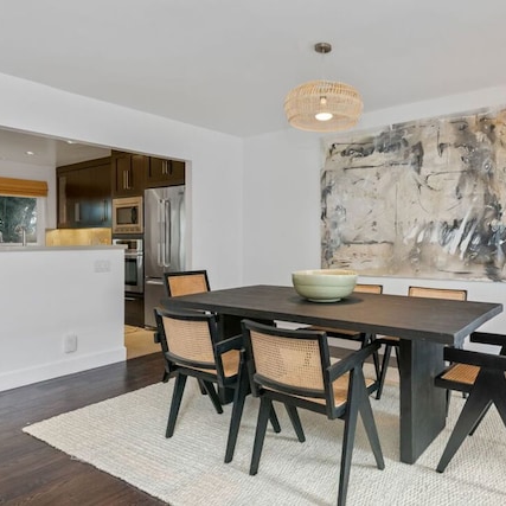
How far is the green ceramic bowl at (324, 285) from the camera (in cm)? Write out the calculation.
Endpoints: (292, 283), (356, 283)
Physical size ≈ 38.2 cm
Size in pixels = 356 - 292 = 64 px
Focal length ≈ 420 px
Distance from the camera = focal length * physical size / size in pixels = 420 * 38.2 / 64 = 250.7 cm
